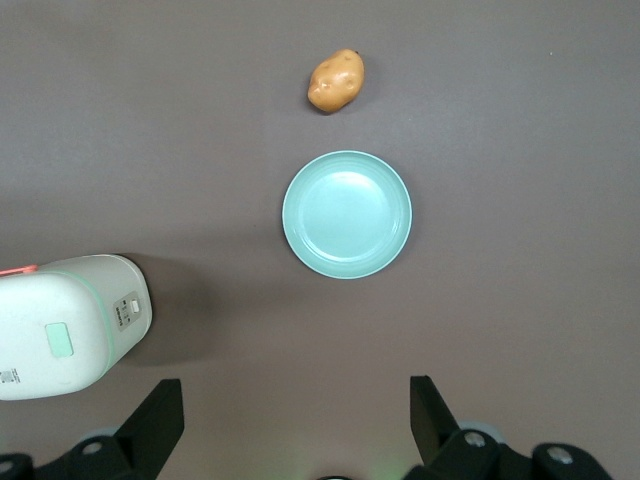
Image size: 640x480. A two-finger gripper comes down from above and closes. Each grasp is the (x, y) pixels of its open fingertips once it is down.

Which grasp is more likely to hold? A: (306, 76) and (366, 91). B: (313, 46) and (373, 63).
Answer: A

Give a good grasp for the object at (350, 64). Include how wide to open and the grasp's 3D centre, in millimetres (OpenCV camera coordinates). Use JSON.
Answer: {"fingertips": [[320, 57], [352, 109]], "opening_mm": 86, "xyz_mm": [18, -229, 561]}

